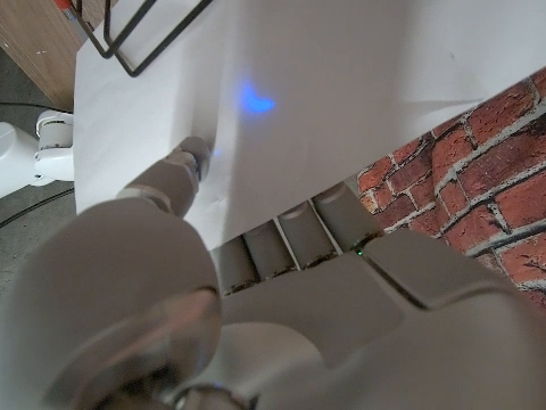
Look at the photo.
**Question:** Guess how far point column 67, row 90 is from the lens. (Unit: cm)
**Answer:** 39.3 cm, roughly.

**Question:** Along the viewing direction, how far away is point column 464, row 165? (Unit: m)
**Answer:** Approximately 0.490 m.

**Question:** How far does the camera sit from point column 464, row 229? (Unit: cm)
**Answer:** The camera is 53.0 cm from point column 464, row 229.

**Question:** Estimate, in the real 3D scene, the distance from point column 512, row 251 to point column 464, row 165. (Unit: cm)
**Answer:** Close to 15.5 cm.

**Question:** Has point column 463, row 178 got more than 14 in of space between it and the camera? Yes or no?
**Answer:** Yes.

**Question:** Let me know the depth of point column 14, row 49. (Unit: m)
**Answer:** Estimated at 0.326 m.

